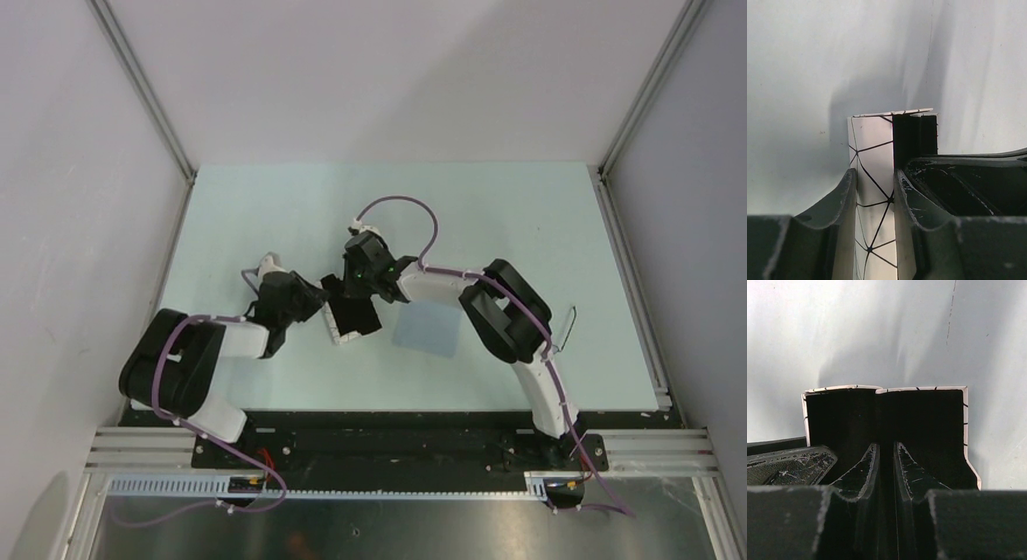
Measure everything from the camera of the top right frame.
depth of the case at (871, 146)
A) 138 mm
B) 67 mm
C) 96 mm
A) 138 mm
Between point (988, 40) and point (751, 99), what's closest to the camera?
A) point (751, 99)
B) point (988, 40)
A) point (751, 99)
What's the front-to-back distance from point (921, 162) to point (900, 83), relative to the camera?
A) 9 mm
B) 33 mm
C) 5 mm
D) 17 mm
B) 33 mm
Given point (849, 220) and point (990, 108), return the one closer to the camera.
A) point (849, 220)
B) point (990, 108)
A) point (849, 220)
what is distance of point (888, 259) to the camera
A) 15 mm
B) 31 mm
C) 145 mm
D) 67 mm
C) 145 mm
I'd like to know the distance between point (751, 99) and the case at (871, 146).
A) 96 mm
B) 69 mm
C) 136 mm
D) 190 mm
B) 69 mm
